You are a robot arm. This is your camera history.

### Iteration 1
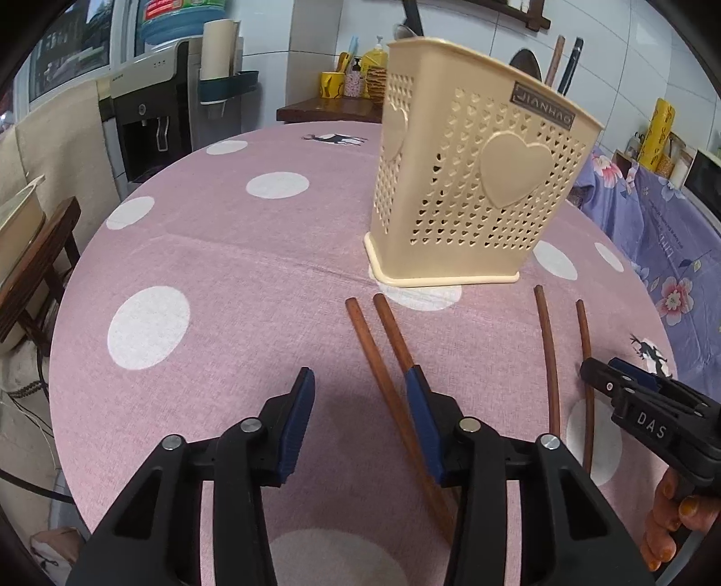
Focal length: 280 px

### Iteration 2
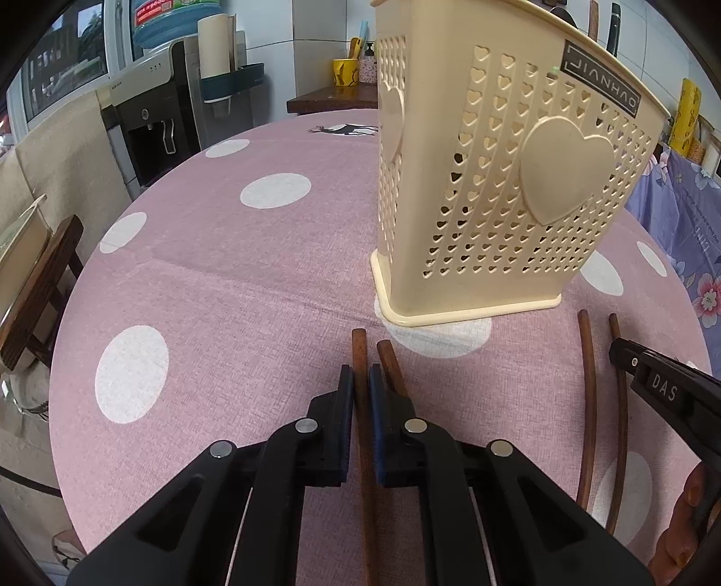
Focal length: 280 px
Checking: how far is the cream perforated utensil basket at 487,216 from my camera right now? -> approximately 9.6 centimeters
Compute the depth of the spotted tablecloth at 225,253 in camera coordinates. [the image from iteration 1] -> approximately 19.3 centimeters
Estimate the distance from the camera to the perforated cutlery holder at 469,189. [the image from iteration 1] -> approximately 13.8 centimeters
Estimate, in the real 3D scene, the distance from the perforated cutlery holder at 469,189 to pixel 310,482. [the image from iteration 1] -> approximately 17.0 centimeters
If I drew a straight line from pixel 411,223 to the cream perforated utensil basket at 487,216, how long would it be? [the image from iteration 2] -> approximately 3.1 centimeters
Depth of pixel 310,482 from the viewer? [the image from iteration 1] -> approximately 10.4 centimeters
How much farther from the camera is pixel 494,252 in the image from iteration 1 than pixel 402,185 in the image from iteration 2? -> 9.2 centimeters
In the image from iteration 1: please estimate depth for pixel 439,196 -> approximately 13.9 centimeters
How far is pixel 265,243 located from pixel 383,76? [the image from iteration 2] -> approximately 14.1 centimeters
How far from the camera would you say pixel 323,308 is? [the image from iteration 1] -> approximately 17.1 centimeters
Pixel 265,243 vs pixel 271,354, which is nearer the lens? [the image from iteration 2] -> pixel 271,354
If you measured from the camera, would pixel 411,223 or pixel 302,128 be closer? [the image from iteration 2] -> pixel 411,223
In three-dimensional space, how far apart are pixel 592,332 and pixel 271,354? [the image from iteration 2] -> approximately 21.2 centimeters
